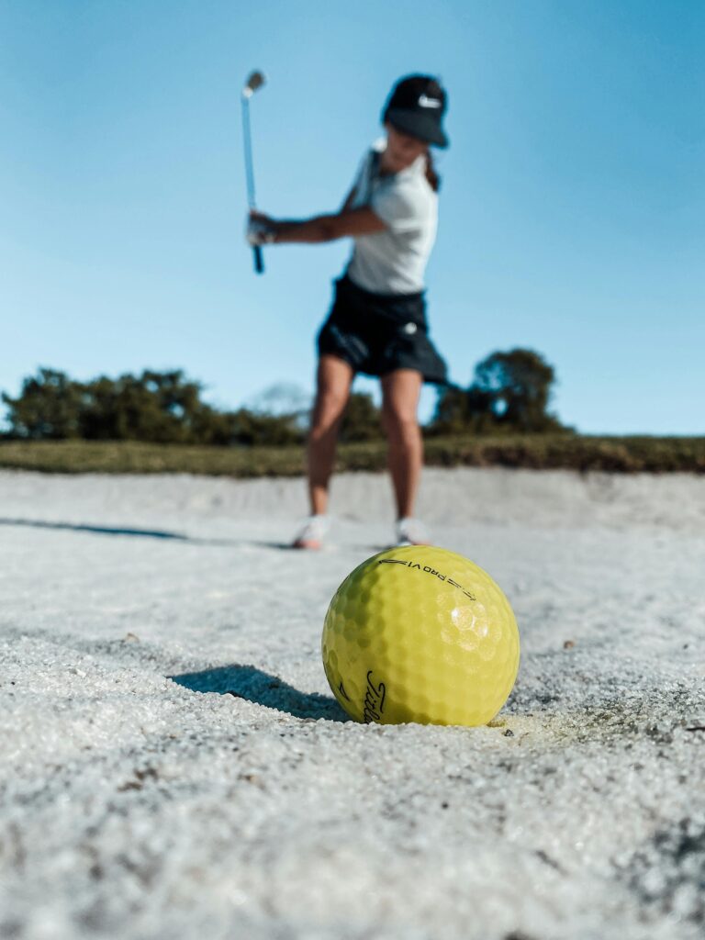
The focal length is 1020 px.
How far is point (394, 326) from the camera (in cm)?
316.2
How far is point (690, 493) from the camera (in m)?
5.301
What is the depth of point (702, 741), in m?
1.519
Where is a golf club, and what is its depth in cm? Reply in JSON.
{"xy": [247, 141], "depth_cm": 392.9}
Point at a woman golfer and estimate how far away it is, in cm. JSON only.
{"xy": [379, 301], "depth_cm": 317.7}
